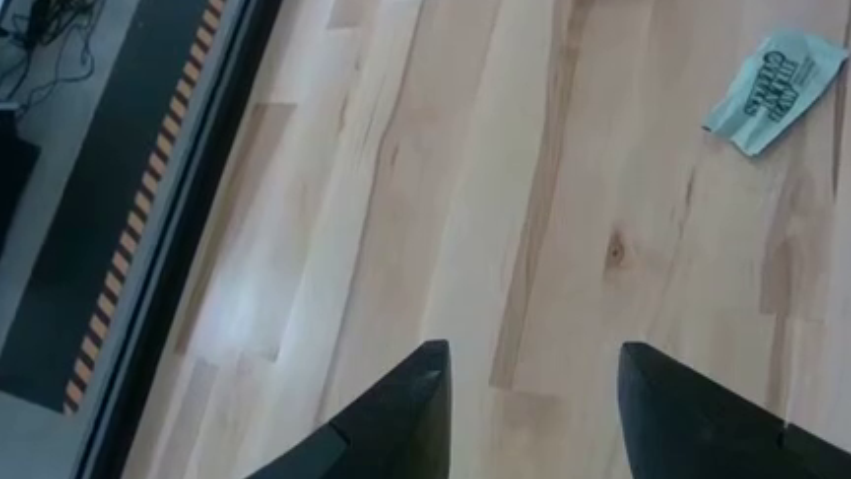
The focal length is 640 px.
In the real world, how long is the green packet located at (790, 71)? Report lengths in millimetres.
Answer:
Estimated 58 millimetres.
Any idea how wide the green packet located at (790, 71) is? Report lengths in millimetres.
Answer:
That'd be about 32 millimetres.
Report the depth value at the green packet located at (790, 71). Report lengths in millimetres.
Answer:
264 millimetres, roughly.
